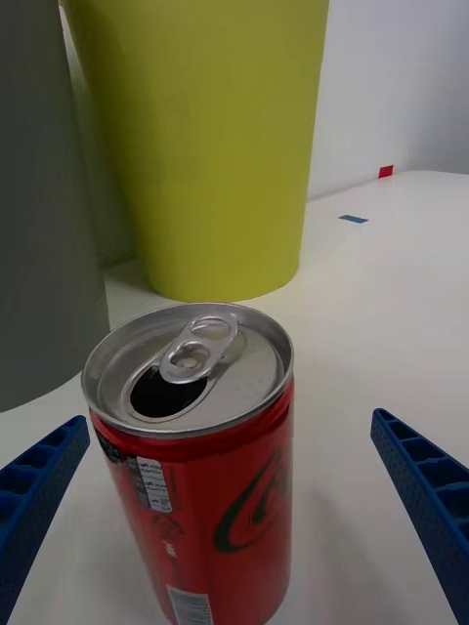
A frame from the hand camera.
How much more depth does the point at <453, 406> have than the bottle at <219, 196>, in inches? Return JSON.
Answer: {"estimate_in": null}
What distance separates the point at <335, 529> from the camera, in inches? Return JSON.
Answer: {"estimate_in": 6}
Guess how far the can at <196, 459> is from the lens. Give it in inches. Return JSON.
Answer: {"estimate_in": 3}
